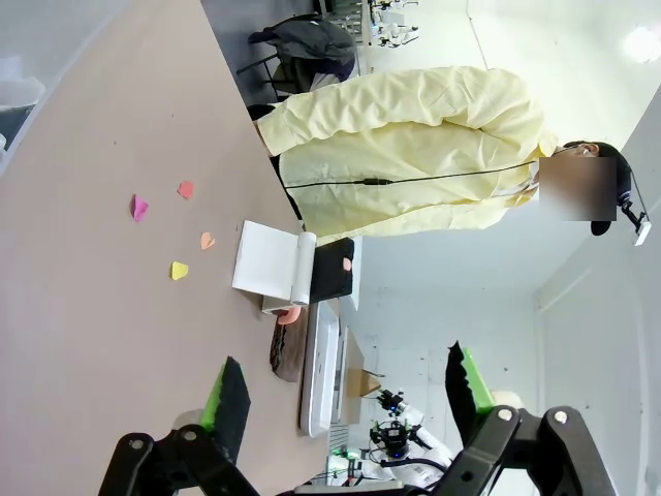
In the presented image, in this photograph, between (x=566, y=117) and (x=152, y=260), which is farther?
(x=566, y=117)

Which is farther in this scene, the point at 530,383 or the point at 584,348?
the point at 530,383

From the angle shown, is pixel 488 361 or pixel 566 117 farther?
pixel 488 361

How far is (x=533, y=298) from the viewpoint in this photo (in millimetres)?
3965

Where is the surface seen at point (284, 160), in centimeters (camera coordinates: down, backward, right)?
(-23.9, -80.6, -11.9)

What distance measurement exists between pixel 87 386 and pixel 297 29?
2740 millimetres

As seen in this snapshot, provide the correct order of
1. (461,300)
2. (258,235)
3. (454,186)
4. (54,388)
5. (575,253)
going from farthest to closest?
(461,300), (575,253), (454,186), (258,235), (54,388)

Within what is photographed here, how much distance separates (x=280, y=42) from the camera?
2341mm

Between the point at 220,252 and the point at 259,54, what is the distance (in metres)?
2.716

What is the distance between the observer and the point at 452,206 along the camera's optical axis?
2.772 feet

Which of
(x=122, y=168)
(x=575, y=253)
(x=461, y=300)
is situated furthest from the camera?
(x=461, y=300)

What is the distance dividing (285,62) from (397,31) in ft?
3.963

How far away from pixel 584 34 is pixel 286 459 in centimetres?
339.4

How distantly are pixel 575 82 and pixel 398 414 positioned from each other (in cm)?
293.3

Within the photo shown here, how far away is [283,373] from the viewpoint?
0.689m

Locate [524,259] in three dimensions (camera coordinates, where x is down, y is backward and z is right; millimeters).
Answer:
(-75, -3377, 1844)

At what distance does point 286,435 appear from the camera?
729 mm

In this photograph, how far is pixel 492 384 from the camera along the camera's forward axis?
148.49 inches

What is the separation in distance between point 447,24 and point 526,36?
0.705 meters

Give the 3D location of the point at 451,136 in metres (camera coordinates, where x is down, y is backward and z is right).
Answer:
(-0.282, -0.748, 0.247)

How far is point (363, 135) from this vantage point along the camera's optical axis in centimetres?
75.5

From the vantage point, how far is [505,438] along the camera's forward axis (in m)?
0.086

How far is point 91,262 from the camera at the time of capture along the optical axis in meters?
0.241
